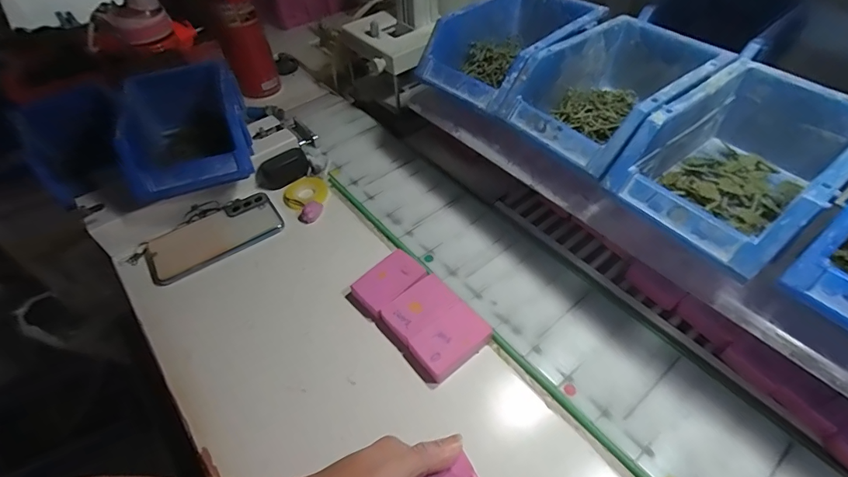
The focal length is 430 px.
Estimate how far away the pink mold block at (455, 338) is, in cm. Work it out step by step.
Edges: (420, 365), (479, 316)
Real span across the line of sight ≈ 7.3 cm
Apparent span = sqrt((479 - 420)^2 + (365 - 316)^2) = 77 px
Depth = focal length * real span / apparent span = 430 * 7.3 / 77 = 40.8 cm
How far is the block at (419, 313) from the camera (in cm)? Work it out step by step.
Edges: (390, 330), (446, 284)
Real span across the line of sight ≈ 7.2 cm
Apparent span = sqrt((446 - 390)^2 + (330 - 284)^2) = 72 px
Depth = focal length * real span / apparent span = 430 * 7.2 / 72 = 43.0 cm
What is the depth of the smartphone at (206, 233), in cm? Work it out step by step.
Edges: (148, 269), (276, 208)
Real span across the line of sight ≈ 16.7 cm
Apparent span = sqrt((276 - 148)^2 + (269 - 208)^2) = 142 px
Depth = focal length * real span / apparent span = 430 * 16.7 / 142 = 50.6 cm
